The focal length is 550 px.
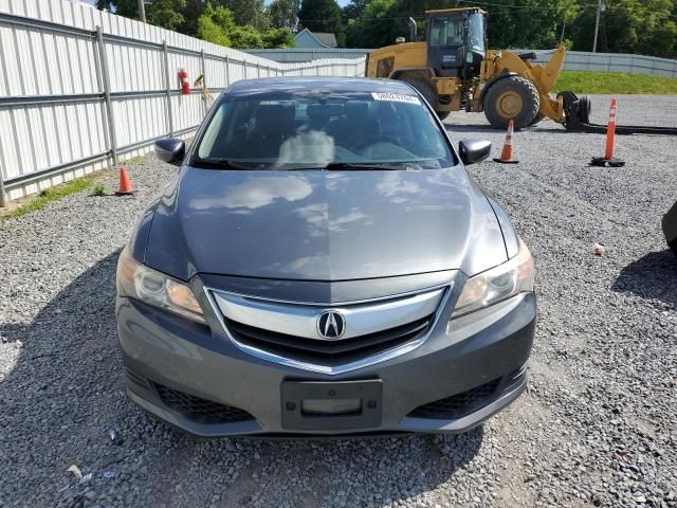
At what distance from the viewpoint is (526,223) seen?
20.0 ft

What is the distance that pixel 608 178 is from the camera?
865cm

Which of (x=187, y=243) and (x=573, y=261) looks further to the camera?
(x=573, y=261)

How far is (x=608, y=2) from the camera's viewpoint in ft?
221

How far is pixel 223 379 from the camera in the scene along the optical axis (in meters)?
1.99

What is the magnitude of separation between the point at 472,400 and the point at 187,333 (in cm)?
114

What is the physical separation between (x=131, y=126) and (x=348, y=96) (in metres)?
7.34

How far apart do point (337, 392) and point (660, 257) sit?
170 inches

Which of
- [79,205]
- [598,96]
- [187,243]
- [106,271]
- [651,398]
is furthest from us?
[598,96]

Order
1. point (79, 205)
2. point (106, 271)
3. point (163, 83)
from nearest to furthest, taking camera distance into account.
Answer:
1. point (106, 271)
2. point (79, 205)
3. point (163, 83)

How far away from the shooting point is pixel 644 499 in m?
2.15

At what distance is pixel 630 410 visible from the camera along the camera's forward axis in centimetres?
274

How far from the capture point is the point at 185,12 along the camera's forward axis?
61.4 meters

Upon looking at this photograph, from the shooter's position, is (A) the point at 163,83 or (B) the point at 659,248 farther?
(A) the point at 163,83

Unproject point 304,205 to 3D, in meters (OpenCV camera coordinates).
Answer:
(-0.16, -0.23, 2.55)

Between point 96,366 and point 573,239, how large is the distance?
15.0 feet

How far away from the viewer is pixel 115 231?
18.5 feet

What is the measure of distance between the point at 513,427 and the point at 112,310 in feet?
8.81

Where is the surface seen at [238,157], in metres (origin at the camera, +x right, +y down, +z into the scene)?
(-0.60, -0.58, 3.25)

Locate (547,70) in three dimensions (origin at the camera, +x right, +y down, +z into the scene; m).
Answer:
(5.75, -5.06, 15.04)

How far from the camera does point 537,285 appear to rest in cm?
438

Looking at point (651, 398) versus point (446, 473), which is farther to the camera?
point (651, 398)

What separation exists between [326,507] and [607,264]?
3.81 m
